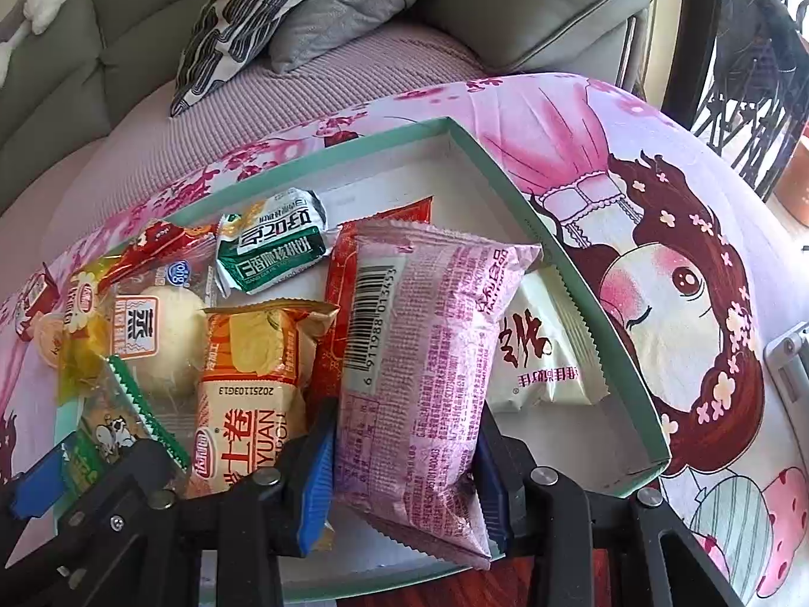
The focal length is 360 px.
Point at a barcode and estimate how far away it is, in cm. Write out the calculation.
Location: (372, 283)
Edges: (354, 369), (378, 264)
Size in pixels = √((378 - 354)² + (369 - 264)²) = 108 px
True size ≈ 3.1 cm
Depth = focal length · true size / size in pixels = 360 · 3.1 / 108 = 10.3 cm
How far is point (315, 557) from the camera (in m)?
0.120
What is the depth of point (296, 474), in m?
0.081
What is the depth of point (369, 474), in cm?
9.4
